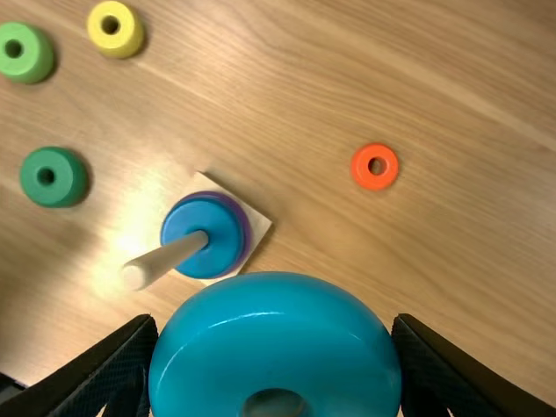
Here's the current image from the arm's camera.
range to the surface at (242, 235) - 279 millimeters
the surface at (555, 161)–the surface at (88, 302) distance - 477 millimeters
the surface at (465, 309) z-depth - 336 millimeters
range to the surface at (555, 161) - 326 millimeters
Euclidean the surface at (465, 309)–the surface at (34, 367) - 439 millimeters
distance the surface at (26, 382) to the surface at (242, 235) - 284 millimeters
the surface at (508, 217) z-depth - 330 millimeters
